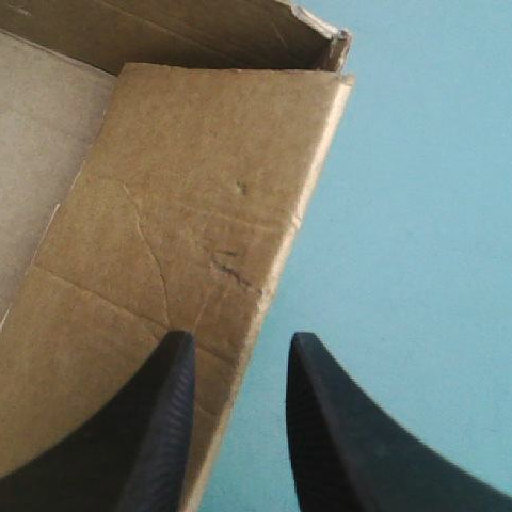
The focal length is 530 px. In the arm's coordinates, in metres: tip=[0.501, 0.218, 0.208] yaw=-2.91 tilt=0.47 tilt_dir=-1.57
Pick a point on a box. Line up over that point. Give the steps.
Box: pixel (162, 266)
Spot straight below the gripper: (240, 368)
Offset right in the picture ≈ -0.020 m
Offset up in the picture ≈ 0.024 m
Picture right, in the arm's axes = (cos(yaw), sin(yaw)) = (cos(-2.91), sin(-2.91)) = (-0.973, -0.230)
Picture up, in the arm's axes = (-sin(yaw), cos(yaw)) = (0.230, -0.973)
Move = offset right × picture right + offset up × picture up = -0.020 × (-0.973, -0.230) + 0.024 × (0.230, -0.973) = (0.025, -0.019) m
Target = tip + move = (0.501, 0.218) + (0.025, -0.019) = (0.526, 0.199) m
Length of the move = √(0.025² + (-0.019)²) = 0.031 m
Lined up to begin with (within 0.02 m)? 0.031 ≥ 0.02, so no
